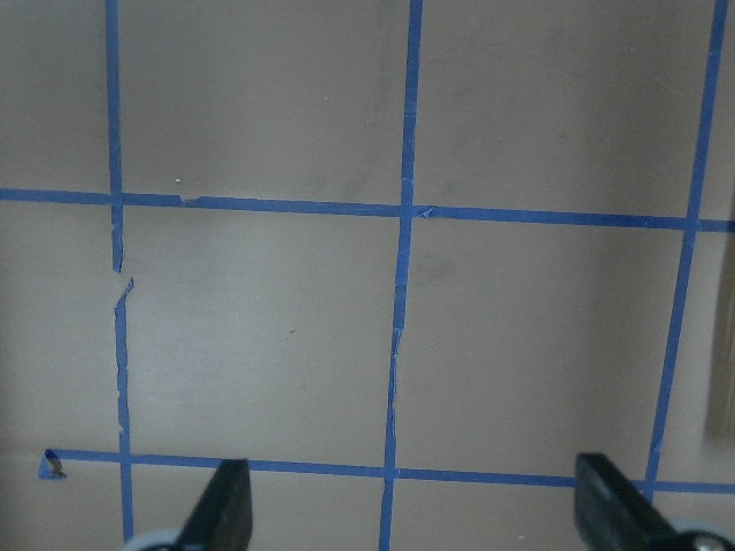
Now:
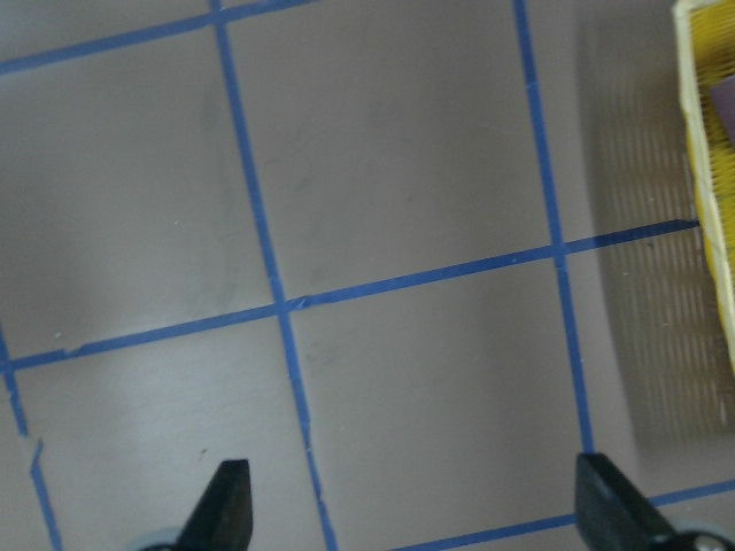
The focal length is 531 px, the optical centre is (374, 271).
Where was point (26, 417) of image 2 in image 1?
[125, 254]
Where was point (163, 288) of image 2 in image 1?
[296, 161]
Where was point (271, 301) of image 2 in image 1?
[398, 202]
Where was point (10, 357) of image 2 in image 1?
[123, 190]
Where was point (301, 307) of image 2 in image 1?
[426, 215]
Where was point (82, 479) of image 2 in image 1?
[163, 329]
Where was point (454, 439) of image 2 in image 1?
[534, 381]
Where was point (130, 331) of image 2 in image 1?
[251, 195]
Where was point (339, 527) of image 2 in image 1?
[399, 437]
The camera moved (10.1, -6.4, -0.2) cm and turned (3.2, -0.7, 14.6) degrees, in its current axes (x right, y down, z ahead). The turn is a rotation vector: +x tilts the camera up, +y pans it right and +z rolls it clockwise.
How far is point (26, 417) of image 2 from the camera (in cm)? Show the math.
Same point in image 1: (125, 254)
Lens distortion: small
With the camera's turn undone = (125, 254) rotated by (-3.2, 0.7, -14.6) degrees = (140, 346)
Disparity in x = 140 - 26 = 114 px
Pixels from centre = 140 - 374 = -234 px
Depth = (focal length * move right - pixels from centre * move ahead) / disparity = (531 * 10.1 - (-234) * (-0.2)) / 114 = (5363.1 - 46.8) / 114 = 5316.3 / 114 = 46.6 cm
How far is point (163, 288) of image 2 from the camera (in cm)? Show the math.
Same point in image 1: (296, 161)
Lens distortion: small
With the camera's turn undone = (296, 161) rotated by (-3.2, 0.7, -14.6) degrees = (282, 214)
Disparity in x = 282 - 163 = 119 px
Pixels from centre = 282 - 374 = -92 px
Depth = (focal length * move right - pixels from centre * move ahead) / disparity = (531 * 10.1 - (-92) * (-0.2)) / 119 = (5363.1 - 18.4) / 119 = 5344.7 / 119 = 44.9 cm
